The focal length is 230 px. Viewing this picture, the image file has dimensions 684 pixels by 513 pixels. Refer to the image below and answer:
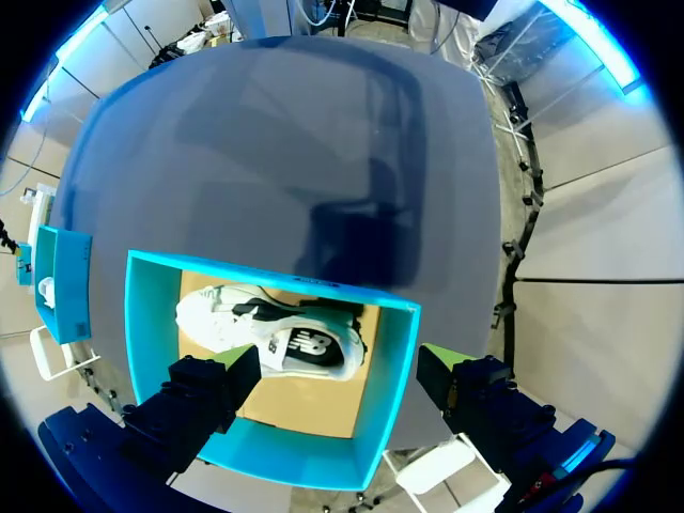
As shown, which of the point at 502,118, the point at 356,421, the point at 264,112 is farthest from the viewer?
the point at 502,118

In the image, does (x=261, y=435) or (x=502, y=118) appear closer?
(x=261, y=435)

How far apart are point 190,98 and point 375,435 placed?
772 millimetres

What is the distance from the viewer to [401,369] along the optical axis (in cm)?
21.8

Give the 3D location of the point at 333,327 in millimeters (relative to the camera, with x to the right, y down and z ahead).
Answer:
(-8, 80, 267)

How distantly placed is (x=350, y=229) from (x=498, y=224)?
12.14 inches

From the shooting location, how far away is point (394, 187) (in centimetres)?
36.6

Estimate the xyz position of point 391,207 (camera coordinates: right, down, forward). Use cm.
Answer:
(8.6, -9.0, 36.4)

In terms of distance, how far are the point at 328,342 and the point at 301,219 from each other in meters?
0.194

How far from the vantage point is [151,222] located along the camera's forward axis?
1.125 feet

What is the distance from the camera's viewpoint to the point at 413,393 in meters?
0.351

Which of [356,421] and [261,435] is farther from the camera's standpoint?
[356,421]

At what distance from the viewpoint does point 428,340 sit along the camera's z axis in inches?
14.05

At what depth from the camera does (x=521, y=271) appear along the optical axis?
1.002 meters

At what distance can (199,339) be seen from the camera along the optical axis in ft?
0.879

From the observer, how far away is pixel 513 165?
1.196 metres

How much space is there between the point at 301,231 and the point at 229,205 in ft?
0.463

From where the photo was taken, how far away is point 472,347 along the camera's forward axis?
1.183 feet

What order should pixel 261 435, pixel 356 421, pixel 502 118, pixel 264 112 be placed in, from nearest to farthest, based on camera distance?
pixel 261 435
pixel 356 421
pixel 264 112
pixel 502 118

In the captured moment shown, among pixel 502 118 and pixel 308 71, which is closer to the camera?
pixel 308 71

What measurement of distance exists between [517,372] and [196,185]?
1737mm

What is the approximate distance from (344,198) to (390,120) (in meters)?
0.196

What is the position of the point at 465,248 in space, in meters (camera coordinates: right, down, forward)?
(0.228, -0.024, 0.368)
